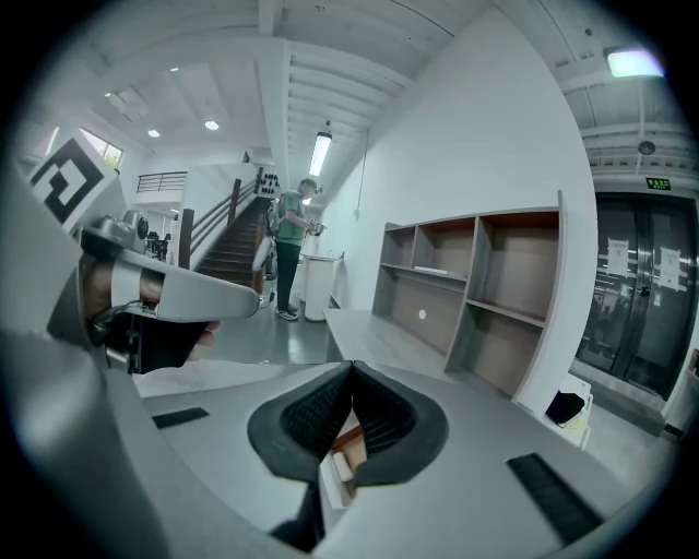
How far does pixel (229, 241) sit from pixel (417, 236)? (in m) Round it. Just the number. 3.8
Say how far pixel (272, 180) is from pixel (384, 203). (in m) Round it. Just the number. 5.6
If I'm looking through this camera, how far away is pixel (289, 281)? (in m) Round it. Just the number. 1.7
What's the camera depth reading for pixel (417, 236)? (in m) Round it. Just the number. 0.7
How far from the camera would you say pixel (220, 271) is? (in m) Round it. Just the number. 2.4
distance from camera to pixel (229, 241)? (in m) Round it. Just the number. 3.0
